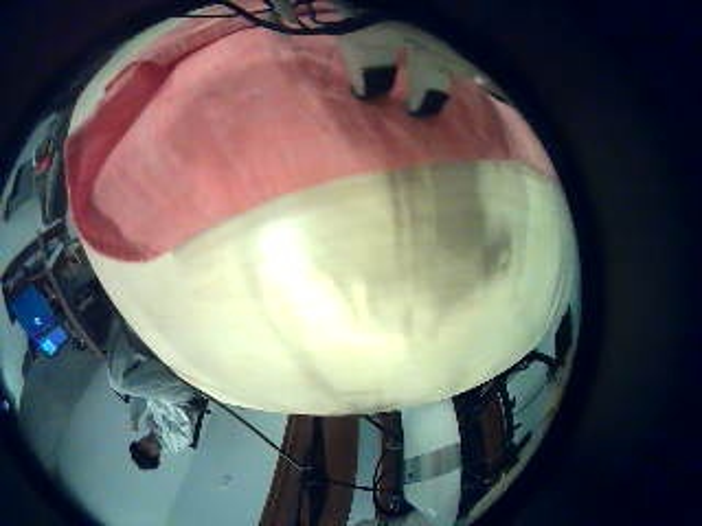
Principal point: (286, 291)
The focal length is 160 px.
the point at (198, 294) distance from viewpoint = 11 cm
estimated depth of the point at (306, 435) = 110 cm
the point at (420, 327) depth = 9 cm
